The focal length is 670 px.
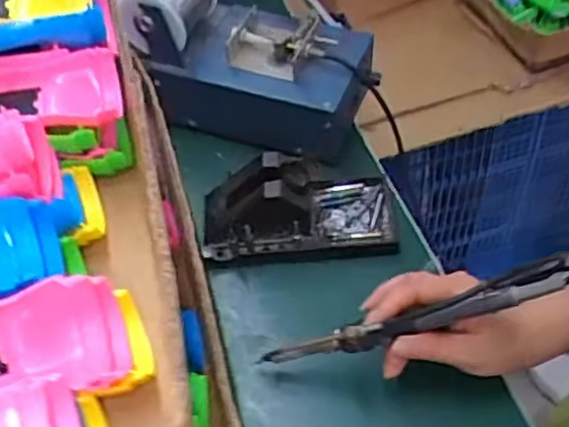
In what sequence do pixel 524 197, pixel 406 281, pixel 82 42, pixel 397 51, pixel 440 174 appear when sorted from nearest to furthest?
pixel 82 42
pixel 406 281
pixel 397 51
pixel 440 174
pixel 524 197

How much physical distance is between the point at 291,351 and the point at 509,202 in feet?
2.58

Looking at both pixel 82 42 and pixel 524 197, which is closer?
pixel 82 42

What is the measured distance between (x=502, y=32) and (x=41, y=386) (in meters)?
0.77

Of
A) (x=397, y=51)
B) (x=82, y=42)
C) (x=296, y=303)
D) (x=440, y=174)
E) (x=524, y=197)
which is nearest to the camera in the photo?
(x=82, y=42)

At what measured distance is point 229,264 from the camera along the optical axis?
0.55 m

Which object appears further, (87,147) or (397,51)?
(397,51)

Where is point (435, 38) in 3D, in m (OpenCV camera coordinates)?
(0.209, -0.243, 0.931)

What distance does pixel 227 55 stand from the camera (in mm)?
582

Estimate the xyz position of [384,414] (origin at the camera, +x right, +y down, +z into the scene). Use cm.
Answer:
(7.3, 14.6, 48.9)

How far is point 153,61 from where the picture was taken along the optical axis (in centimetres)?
59.5

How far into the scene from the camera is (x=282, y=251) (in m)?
0.55

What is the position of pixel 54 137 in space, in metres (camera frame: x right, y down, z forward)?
(-0.131, -0.043, 0.388)

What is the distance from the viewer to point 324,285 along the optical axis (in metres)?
0.53

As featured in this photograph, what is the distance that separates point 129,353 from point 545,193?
0.98 m

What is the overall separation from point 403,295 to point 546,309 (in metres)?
0.10

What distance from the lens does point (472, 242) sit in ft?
3.92

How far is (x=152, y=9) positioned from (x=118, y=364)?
33.8 cm

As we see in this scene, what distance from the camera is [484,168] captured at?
1.05 m

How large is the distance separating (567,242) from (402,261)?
2.796ft

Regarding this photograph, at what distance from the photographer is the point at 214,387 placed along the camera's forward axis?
0.41m

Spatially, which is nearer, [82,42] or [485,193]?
[82,42]

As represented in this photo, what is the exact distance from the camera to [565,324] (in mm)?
445
